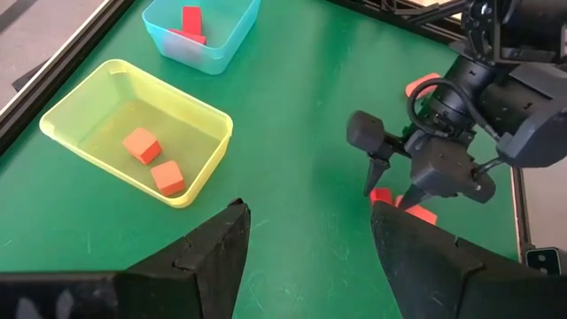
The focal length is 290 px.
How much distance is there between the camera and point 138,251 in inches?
13.26

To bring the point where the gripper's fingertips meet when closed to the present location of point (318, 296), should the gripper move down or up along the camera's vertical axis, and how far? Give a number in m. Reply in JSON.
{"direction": "down", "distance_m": 0.143}

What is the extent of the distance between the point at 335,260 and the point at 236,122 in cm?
24.0

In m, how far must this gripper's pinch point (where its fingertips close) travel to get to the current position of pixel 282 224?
0.275

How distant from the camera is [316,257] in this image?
0.365 m

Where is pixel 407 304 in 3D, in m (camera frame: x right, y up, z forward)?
(0.035, -0.041, 0.081)

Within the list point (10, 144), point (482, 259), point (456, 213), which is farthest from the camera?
point (456, 213)

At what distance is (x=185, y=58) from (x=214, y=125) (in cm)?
13.9

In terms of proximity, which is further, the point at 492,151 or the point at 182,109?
the point at 492,151

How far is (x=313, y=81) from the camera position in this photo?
490 millimetres

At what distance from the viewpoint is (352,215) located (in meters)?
0.398

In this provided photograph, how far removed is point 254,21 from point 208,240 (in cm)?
52.7

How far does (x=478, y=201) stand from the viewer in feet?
1.061

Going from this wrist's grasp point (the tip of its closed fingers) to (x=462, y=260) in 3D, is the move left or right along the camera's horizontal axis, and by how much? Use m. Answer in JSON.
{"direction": "right", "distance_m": 0.029}

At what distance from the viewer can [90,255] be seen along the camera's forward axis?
12.86 inches

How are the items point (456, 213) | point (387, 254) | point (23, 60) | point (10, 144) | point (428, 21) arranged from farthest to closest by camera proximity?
point (23, 60) > point (428, 21) > point (456, 213) > point (10, 144) > point (387, 254)

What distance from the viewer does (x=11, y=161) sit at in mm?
353

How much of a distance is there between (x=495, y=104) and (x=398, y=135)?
0.747ft

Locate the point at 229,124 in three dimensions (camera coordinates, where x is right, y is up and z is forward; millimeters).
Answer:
(-71, 47, 356)

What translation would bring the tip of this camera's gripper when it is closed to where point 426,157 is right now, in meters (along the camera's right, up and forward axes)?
(0.129, 0.024, 0.173)

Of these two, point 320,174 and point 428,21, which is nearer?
point 320,174

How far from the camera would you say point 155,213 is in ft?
1.174

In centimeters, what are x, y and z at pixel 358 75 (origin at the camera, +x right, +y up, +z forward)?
(13.0, 15.5, 51.3)

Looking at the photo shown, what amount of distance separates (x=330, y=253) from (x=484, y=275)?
32.9 centimetres

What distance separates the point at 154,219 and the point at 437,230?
0.348 metres

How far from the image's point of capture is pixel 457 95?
28.1 centimetres

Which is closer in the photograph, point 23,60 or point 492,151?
point 492,151
